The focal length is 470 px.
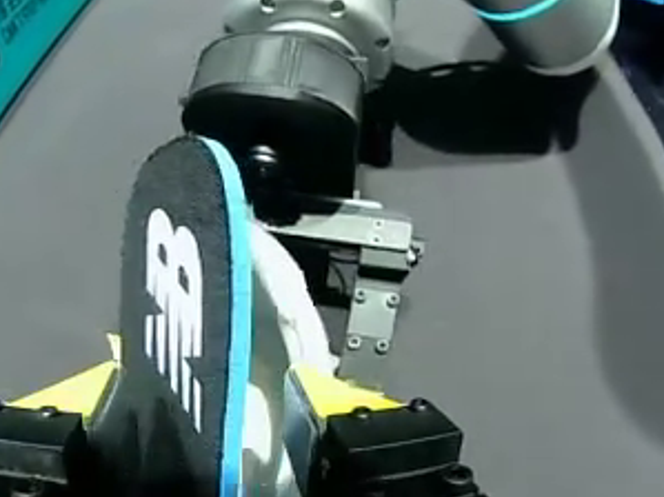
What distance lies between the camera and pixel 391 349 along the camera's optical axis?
0.250 meters

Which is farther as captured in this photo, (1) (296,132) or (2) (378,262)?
(2) (378,262)

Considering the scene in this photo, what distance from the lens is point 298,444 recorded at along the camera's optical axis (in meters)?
0.103

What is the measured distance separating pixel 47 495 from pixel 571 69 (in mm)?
345

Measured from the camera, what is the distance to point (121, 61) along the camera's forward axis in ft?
1.227

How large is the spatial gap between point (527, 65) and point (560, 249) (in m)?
0.126

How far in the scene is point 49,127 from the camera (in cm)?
32.1

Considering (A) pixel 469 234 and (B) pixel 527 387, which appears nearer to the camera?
(B) pixel 527 387

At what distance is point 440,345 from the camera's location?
254mm

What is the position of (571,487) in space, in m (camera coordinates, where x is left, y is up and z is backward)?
(-0.138, -0.131, -0.210)

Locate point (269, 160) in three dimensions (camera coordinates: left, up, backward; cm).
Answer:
(2.2, 3.1, -16.3)

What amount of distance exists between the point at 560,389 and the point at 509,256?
9.1 cm

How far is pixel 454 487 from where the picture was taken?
3.07 inches

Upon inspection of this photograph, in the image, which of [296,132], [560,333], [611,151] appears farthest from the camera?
[611,151]

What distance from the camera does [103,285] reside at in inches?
10.02

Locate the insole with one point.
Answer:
[189,309]

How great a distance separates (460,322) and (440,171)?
112mm

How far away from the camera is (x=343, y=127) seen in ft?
0.508
